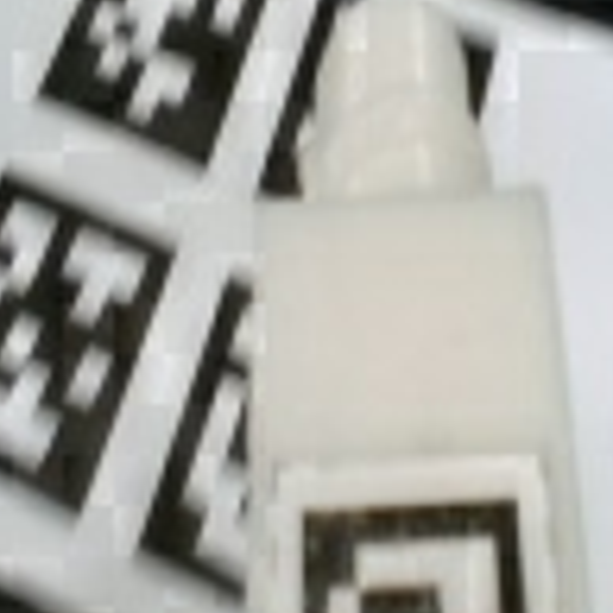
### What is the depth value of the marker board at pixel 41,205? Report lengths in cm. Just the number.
24.4

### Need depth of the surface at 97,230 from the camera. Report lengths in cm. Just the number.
23.9

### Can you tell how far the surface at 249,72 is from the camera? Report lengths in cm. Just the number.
25.3

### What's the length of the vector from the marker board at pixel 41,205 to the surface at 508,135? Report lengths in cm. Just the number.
11.2

